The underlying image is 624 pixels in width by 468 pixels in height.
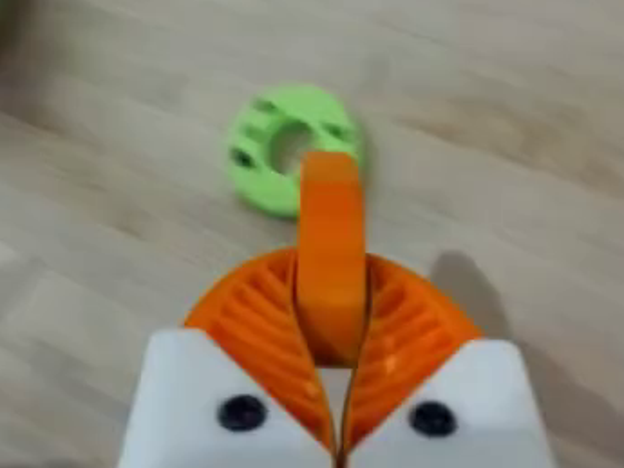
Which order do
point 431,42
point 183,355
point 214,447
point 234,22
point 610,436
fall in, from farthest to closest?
point 234,22
point 431,42
point 610,436
point 183,355
point 214,447

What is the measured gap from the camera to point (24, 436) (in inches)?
17.86

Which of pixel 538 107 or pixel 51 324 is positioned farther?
pixel 51 324

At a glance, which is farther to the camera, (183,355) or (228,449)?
(183,355)

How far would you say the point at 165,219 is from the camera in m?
0.46

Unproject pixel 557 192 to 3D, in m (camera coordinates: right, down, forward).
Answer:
(0.146, -0.025, 0.391)

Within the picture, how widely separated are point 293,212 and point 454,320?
0.834 ft

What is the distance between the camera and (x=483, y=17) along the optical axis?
0.43 metres

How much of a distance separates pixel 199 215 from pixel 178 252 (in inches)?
1.13

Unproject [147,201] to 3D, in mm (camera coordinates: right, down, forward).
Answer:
(-116, -23, 468)

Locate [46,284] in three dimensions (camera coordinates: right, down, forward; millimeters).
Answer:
(-190, 36, 476)

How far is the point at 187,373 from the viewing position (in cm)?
15.0

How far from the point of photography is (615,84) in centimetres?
39.7

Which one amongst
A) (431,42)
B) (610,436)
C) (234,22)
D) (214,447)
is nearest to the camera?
(214,447)

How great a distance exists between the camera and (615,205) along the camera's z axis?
14.93 inches

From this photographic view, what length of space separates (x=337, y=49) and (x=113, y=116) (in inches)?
6.84

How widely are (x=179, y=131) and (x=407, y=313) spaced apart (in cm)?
33.9

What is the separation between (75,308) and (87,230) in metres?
0.06

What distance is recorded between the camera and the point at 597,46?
40.6 cm

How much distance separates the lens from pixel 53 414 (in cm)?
45.1

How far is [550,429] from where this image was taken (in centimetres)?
35.9

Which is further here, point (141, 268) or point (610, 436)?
point (141, 268)
